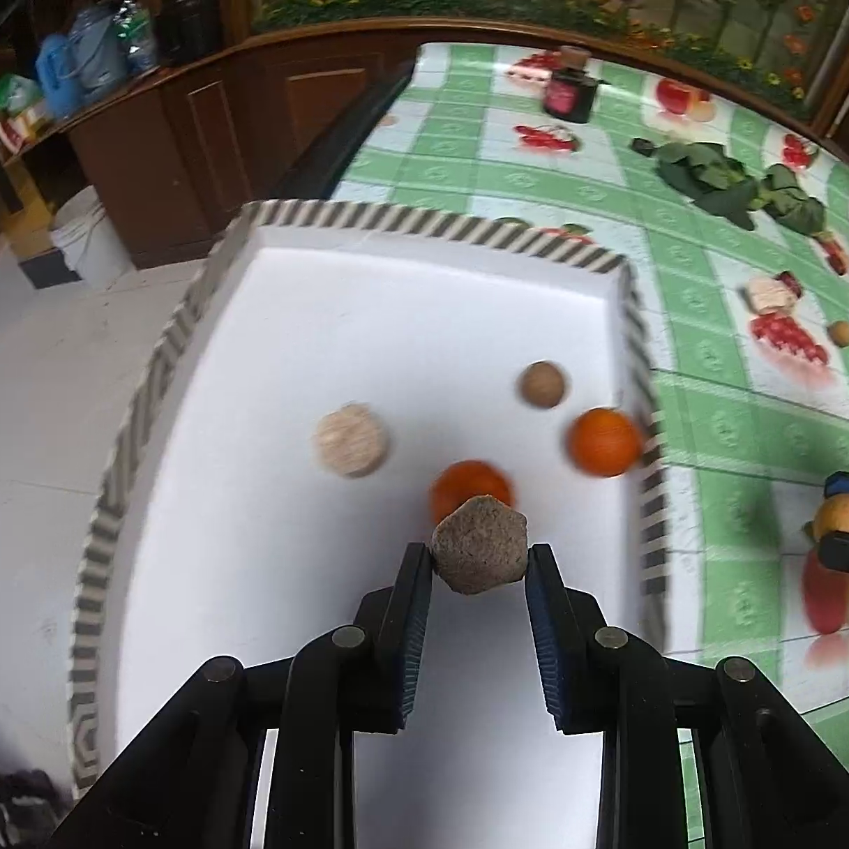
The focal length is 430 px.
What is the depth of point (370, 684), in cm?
7.0
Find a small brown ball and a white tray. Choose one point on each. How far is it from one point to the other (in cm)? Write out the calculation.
Small brown ball: pixel (541, 382), depth ≈ 19.3 cm
White tray: pixel (377, 321), depth ≈ 21.4 cm
Offset across the image ≈ 8.9 cm
Depth offset = 21.4 − 19.3 = 2.1 cm
Total distance = √(offset across the image² + depth offset²) = √(8.9² + 2.1²) = 9.1 cm
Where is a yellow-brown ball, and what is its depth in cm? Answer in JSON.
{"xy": [843, 516], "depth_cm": 12.4}
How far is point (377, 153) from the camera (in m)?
0.29
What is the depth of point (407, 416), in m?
0.20
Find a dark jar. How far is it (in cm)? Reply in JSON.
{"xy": [570, 97], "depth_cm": 33.5}
